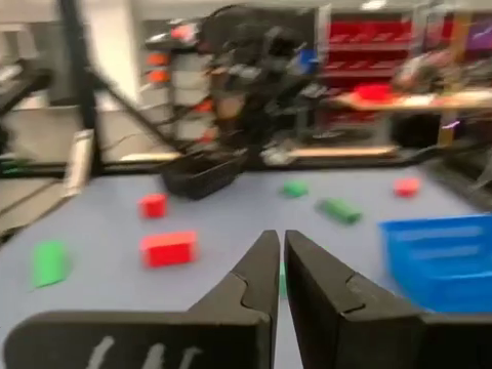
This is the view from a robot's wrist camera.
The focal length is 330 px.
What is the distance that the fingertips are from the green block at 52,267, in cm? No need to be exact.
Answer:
38 cm
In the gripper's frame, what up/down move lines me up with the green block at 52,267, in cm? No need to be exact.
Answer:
Down 17 cm
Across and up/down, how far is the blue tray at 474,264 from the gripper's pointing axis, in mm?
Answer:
Right 256 mm, down 168 mm
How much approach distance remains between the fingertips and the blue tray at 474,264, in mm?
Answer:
236 mm
